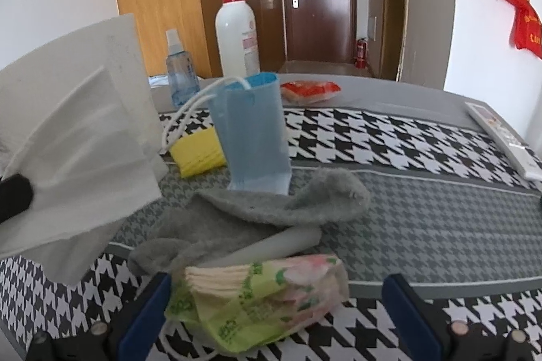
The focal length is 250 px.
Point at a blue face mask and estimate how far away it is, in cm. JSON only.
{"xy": [247, 117], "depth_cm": 13.8}
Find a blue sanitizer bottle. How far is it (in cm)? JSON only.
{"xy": [181, 77], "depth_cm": 31.8}
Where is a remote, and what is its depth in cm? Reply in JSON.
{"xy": [476, 110], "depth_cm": 27.8}
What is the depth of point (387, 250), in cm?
14.8
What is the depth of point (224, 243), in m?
0.144
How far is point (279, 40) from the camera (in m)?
2.806
